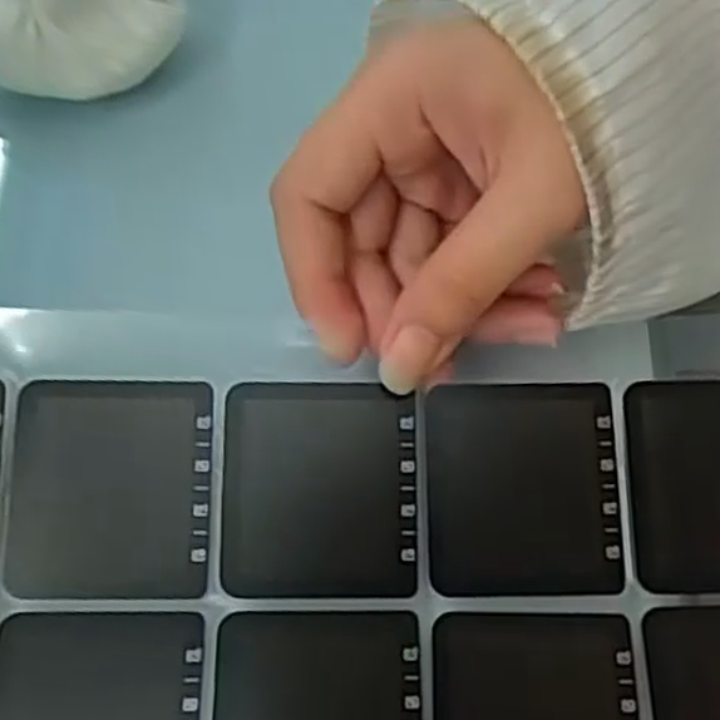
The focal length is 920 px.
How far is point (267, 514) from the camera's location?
9.24 inches

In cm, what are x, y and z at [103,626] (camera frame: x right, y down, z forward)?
(-6.3, 6.6, 22.5)

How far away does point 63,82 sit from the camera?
296mm

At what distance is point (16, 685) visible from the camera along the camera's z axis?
0.715 ft

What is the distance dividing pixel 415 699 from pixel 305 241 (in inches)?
4.58

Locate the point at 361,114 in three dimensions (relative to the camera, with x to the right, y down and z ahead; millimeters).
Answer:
(1, -57, 222)

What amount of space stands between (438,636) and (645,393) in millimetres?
84

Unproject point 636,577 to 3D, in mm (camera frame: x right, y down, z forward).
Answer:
(71, 56, 230)

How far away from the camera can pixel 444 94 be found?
8.84 inches

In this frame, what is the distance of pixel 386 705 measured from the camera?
21.7 centimetres

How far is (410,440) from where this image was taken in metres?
0.240

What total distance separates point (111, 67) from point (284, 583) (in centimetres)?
17.4

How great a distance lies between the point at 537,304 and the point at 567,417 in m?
0.032

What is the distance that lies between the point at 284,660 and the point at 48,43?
199 mm

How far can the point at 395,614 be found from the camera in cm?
22.7

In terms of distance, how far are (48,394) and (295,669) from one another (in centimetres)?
9.5

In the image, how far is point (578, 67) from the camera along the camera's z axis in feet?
0.715

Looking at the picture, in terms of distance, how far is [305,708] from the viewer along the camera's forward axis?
8.53 inches
